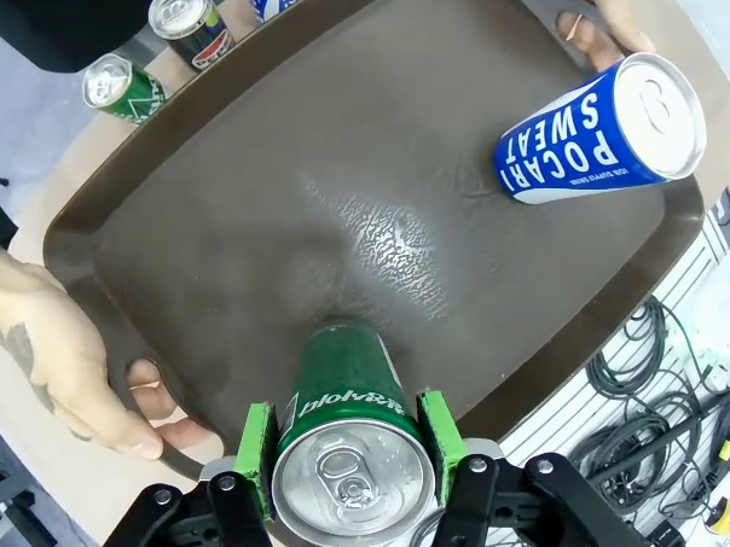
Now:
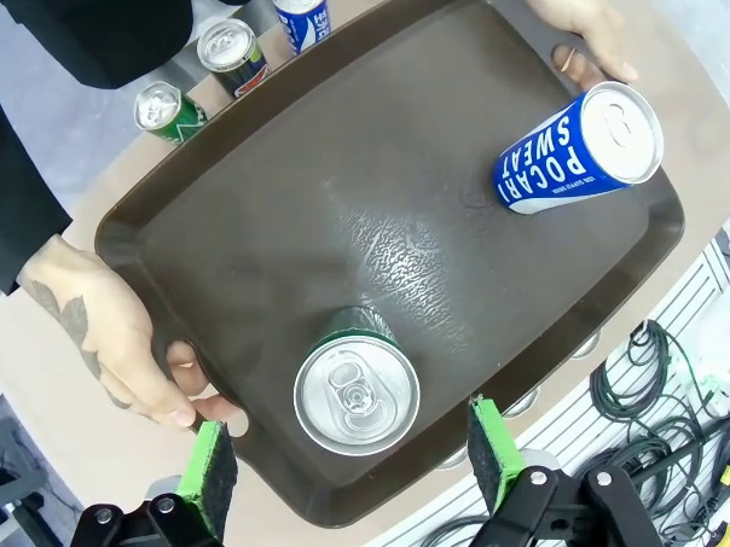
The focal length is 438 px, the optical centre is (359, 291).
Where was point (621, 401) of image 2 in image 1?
[618, 377]
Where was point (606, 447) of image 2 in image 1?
[602, 425]
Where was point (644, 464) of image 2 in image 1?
[642, 441]
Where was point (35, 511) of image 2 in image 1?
[27, 509]
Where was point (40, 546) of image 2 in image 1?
[35, 544]
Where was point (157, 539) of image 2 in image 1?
on the gripper
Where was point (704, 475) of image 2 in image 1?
[702, 450]
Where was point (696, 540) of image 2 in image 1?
[697, 517]
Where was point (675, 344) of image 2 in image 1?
[671, 317]
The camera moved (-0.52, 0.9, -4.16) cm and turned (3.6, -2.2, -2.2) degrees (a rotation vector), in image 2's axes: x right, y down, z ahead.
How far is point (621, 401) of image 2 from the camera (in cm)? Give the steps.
In image 1: (618, 377)
Lens distortion: too large to triangulate
Depth by eye: about 65.5 cm
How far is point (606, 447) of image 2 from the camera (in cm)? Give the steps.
In image 1: (602, 425)
Lens distortion: too large to triangulate
Depth by eye: about 66.3 cm
